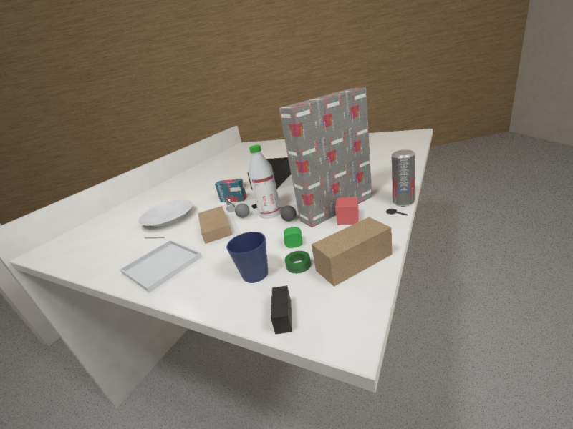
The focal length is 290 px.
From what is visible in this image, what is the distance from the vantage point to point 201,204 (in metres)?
1.00

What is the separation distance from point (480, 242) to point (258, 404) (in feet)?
4.95

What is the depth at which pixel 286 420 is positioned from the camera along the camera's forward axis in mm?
1046

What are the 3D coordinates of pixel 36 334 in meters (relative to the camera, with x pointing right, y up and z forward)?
(-1.373, -0.658, 1.588)

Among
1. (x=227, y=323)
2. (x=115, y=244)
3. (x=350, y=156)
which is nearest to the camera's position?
(x=227, y=323)

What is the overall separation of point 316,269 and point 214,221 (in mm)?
350

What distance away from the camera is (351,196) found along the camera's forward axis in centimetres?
76.6

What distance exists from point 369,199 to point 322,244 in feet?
1.08

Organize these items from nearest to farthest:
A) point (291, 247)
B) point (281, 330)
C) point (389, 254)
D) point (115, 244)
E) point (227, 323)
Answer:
point (281, 330) < point (227, 323) < point (389, 254) < point (291, 247) < point (115, 244)

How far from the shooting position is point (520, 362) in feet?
3.52

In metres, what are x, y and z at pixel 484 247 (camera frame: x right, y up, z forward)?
(1.139, -0.191, 1.664)

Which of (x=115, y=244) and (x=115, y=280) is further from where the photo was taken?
(x=115, y=244)

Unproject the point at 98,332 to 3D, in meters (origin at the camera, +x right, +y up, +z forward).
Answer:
(-0.730, -0.460, 1.124)

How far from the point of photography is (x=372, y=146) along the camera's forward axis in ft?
4.04

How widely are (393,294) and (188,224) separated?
0.63 meters

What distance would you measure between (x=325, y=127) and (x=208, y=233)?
1.274ft

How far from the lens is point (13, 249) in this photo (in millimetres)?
886

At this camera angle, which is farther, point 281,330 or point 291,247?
point 291,247

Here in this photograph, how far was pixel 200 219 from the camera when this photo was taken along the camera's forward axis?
817mm

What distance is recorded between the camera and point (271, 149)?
151.2 centimetres

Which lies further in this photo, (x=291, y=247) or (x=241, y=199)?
(x=241, y=199)

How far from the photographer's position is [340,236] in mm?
548

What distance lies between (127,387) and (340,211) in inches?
48.82
